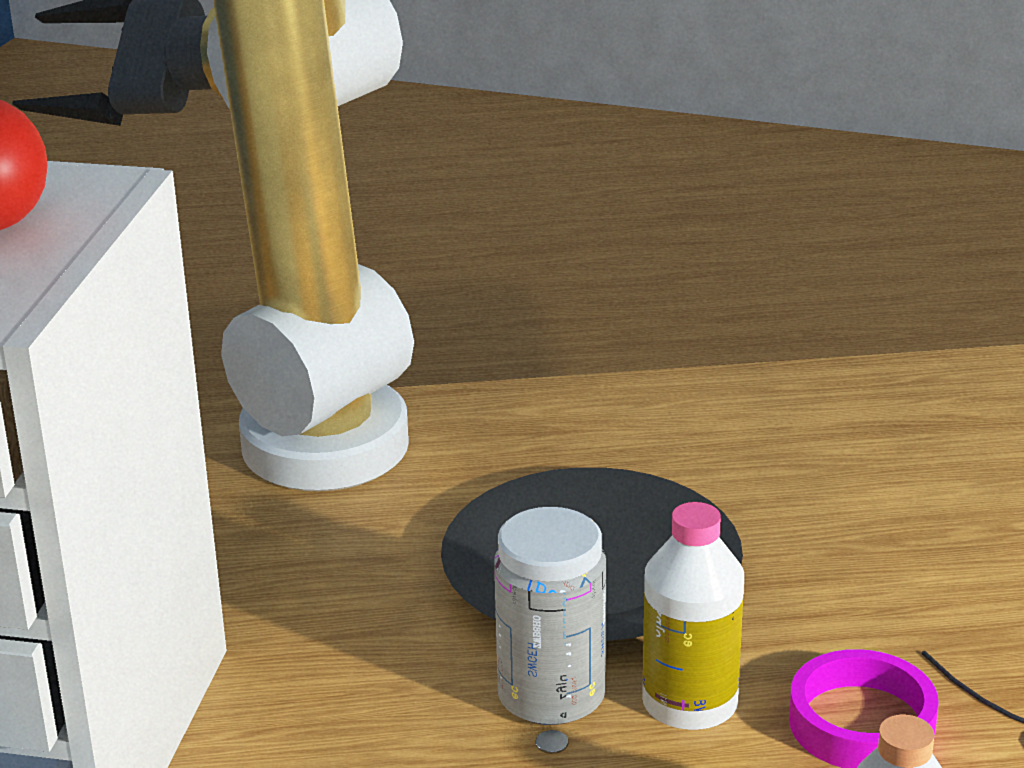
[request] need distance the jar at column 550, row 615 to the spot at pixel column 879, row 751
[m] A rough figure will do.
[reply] 0.2 m
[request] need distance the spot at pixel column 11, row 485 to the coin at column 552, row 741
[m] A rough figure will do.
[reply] 0.4 m
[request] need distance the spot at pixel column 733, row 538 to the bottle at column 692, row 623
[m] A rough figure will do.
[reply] 0.2 m
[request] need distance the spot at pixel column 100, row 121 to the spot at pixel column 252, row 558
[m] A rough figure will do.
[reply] 0.4 m
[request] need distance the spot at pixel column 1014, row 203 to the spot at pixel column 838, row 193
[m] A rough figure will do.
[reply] 0.4 m
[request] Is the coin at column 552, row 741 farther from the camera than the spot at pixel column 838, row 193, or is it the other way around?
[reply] the spot at pixel column 838, row 193
